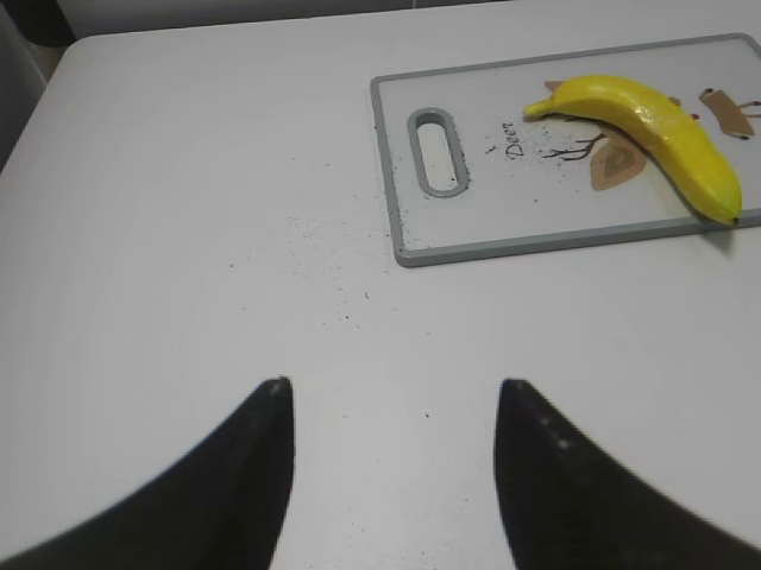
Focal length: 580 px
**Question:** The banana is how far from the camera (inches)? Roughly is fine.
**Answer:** The distance from the camera to the banana is 17 in.

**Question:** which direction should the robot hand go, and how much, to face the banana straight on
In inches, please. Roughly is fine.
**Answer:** Lining the jaws up with the banana requires a translation of 8 in to the right and 0 in up.

